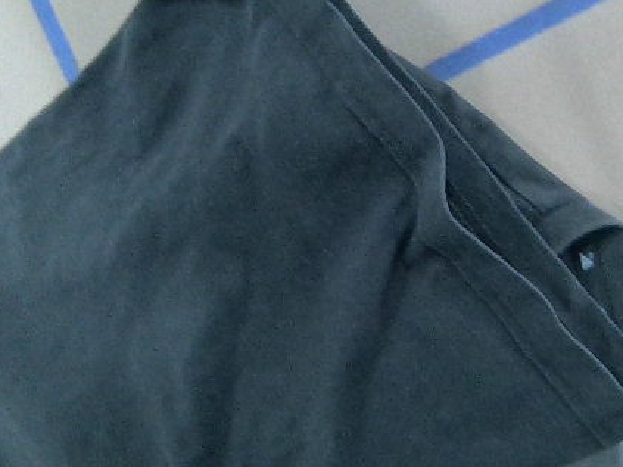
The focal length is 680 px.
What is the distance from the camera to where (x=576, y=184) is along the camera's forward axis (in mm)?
276

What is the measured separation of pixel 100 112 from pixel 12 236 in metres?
0.08

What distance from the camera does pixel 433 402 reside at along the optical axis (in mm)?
286

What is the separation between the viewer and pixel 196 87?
32.2 cm

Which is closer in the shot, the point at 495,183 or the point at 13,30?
the point at 495,183

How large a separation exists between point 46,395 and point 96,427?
0.03 meters

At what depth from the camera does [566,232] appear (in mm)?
266

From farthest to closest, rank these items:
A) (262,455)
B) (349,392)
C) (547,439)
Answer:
(262,455)
(349,392)
(547,439)

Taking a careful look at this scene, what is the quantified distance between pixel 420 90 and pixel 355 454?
161mm

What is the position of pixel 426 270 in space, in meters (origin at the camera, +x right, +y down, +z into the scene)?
(0.049, 0.016, 0.285)

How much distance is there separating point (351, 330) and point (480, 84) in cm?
11.9

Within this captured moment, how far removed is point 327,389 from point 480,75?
0.15 metres

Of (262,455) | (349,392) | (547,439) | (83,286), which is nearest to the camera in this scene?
(547,439)

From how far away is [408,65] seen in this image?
0.952 feet

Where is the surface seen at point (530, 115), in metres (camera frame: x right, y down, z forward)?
(0.092, -0.049, 0.281)

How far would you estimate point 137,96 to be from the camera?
0.33 meters

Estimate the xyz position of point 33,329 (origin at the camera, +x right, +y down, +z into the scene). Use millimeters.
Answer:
(-142, 49, 361)

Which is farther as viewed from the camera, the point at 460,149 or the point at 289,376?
the point at 289,376

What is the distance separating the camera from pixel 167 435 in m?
0.34

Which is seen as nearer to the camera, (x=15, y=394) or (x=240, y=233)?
(x=240, y=233)

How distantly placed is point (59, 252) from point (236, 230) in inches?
3.86

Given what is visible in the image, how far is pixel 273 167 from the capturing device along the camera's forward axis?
12.09 inches

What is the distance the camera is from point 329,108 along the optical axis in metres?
0.30
